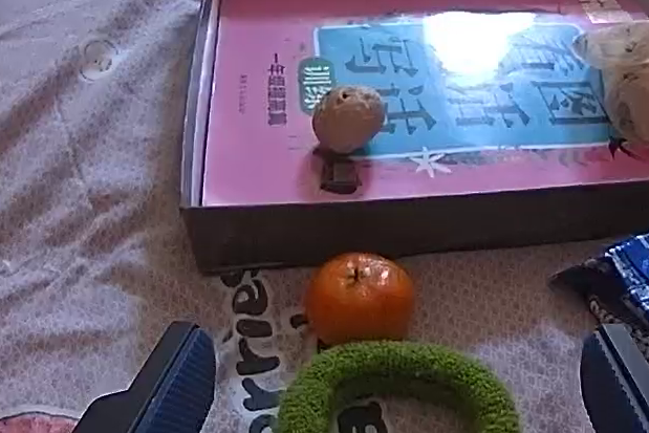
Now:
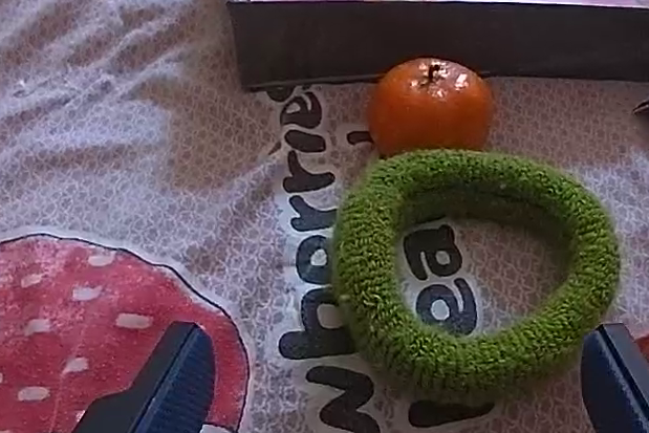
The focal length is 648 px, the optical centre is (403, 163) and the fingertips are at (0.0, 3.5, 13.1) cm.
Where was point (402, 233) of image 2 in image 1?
[334, 413]
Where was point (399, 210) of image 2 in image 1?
[330, 399]
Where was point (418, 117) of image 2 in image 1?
[347, 313]
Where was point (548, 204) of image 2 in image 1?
[457, 388]
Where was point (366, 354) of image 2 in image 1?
out of view
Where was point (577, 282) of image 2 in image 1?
out of view
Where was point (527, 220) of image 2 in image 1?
[442, 398]
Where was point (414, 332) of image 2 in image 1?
out of view
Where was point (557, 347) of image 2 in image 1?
out of view
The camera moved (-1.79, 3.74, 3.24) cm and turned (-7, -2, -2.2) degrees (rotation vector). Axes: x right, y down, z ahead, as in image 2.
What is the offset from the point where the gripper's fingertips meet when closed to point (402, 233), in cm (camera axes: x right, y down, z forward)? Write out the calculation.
Same point in image 1: (334, 413)
Lens distortion: too large to triangulate
Estimated depth ≈ 18.6 cm
Right of the camera = (x − centre x) × depth / focal length = (402 − 403) × 18.6 / 648 = 0.0 cm
Down from the camera = (y − centre y) × depth / focal length = (233 − 163) × 18.6 / 648 = 2.0 cm
From the fingertips = (right, down, depth) − fingertips = (0.0, 2.0, 18.6) − (0.0, 3.5, 13.1) = (0.0, -1.5, 5.5) cm
Between the fingers? no
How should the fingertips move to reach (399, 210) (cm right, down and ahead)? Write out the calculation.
Same point in image 1: (330, 399)
Lens distortion: too large to triangulate
Estimated depth ≈ 17.3 cm
Right of the camera = (x − centre x) × depth / focal length = (399 − 403) × 17.3 / 648 = -0.1 cm
Down from the camera = (y − centre y) × depth / focal length = (210 − 163) × 17.3 / 648 = 1.3 cm
From the fingertips = (right, down, depth) − fingertips = (-0.1, 1.3, 17.3) − (0.0, 3.5, 13.1) = (-0.1, -2.2, 4.2) cm
Between the fingers? no
